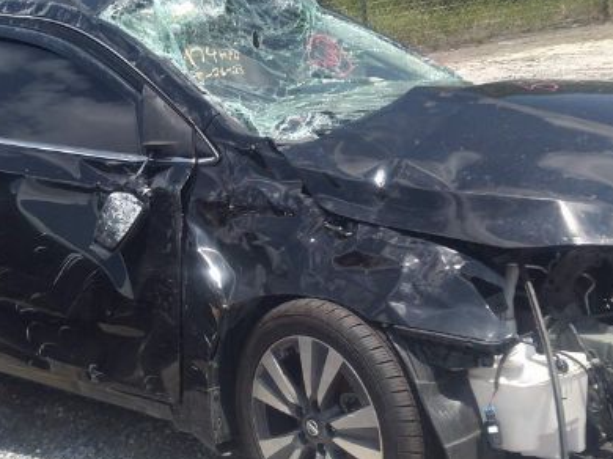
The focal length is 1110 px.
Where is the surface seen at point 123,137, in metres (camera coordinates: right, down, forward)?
(-0.64, -0.32, 3.88)

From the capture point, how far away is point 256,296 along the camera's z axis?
11.4 feet

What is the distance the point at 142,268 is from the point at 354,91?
45.4 inches

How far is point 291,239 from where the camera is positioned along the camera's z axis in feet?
11.3

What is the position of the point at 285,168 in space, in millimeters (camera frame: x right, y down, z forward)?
(-68, -192, 3546)

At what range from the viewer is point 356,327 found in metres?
3.23

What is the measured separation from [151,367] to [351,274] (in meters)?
0.87

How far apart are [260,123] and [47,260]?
906mm

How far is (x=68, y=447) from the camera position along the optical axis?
4390 mm

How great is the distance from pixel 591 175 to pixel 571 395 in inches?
26.2

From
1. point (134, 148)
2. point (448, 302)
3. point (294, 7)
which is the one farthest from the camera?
point (294, 7)

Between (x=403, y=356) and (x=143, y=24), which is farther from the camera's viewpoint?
(x=143, y=24)

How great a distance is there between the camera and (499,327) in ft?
10.1

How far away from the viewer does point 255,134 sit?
12.0 ft

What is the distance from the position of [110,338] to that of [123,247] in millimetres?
352

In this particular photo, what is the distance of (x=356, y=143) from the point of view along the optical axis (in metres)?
3.62

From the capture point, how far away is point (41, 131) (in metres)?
4.07

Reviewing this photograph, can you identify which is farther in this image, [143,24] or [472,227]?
[143,24]

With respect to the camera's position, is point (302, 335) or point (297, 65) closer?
point (302, 335)

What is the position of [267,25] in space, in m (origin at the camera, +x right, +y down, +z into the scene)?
(-0.16, -0.83, 4.57)

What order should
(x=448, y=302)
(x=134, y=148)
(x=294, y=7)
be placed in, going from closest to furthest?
(x=448, y=302) < (x=134, y=148) < (x=294, y=7)

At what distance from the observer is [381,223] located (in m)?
3.33

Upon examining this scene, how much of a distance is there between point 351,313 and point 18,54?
1823 mm
